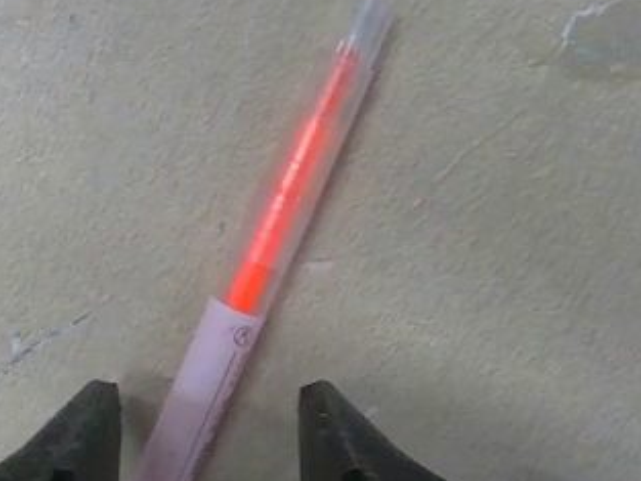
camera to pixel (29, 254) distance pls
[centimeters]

15.0 cm from the camera.

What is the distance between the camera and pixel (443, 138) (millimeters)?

I'd say 153 mm.

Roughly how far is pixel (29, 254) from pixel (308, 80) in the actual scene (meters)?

The distance is about 0.056 m.

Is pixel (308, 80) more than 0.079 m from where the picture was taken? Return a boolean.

True

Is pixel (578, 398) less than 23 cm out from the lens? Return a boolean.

True

